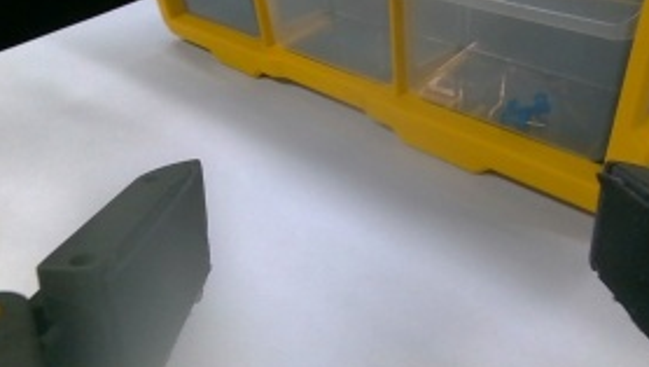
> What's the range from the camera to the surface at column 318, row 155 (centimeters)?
29.5 cm.
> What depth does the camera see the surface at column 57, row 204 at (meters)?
Estimated at 0.293 m.
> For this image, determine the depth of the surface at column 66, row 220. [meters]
Estimated at 0.280 m.
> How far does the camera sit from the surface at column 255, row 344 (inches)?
Looks like 8.1 in.
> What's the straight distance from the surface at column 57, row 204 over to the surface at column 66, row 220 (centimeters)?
My estimate is 1.9 cm.
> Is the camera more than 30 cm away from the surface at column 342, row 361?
no
